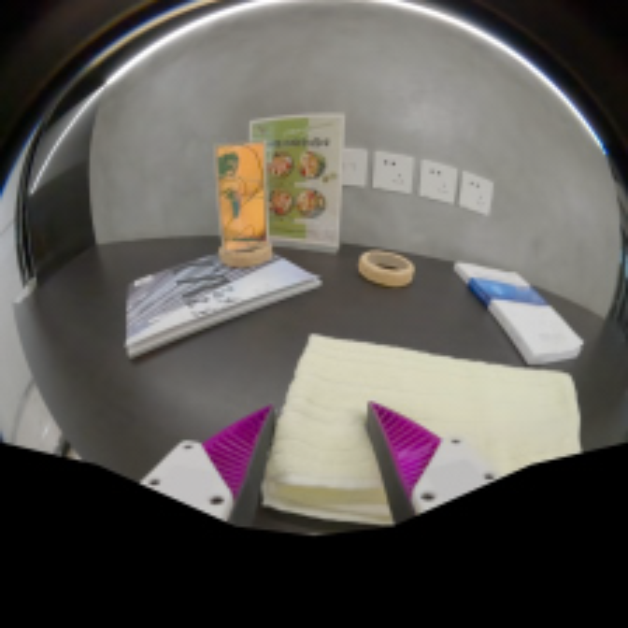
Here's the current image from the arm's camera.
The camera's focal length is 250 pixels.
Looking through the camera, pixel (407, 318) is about 33.0 cm away.
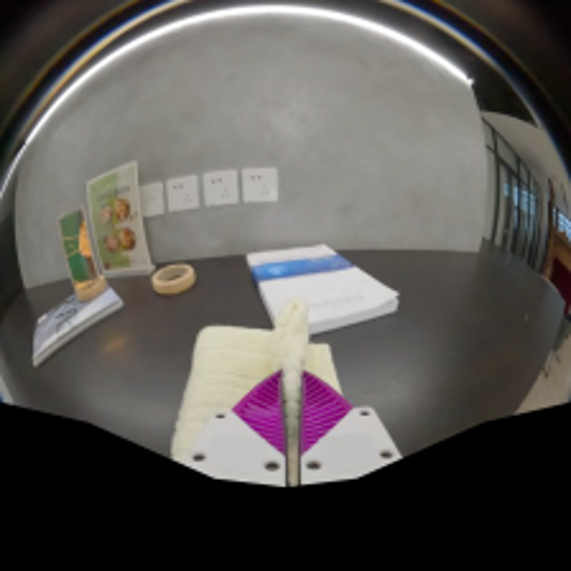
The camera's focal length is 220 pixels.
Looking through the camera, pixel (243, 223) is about 56.3 cm away.
